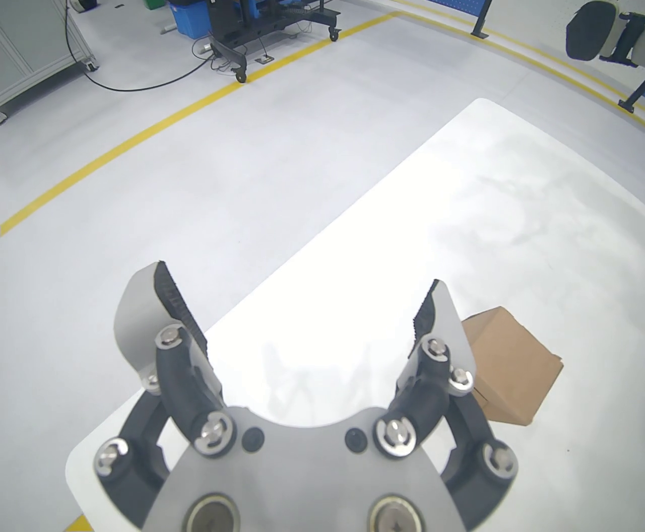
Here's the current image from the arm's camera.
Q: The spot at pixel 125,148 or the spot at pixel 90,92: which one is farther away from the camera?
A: the spot at pixel 90,92
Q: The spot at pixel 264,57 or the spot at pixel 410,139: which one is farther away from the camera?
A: the spot at pixel 264,57
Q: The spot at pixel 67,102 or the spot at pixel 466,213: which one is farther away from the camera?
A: the spot at pixel 67,102
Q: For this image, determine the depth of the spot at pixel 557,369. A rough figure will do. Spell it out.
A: twenty-two centimetres
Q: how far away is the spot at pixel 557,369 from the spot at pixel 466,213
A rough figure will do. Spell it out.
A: twenty-six centimetres
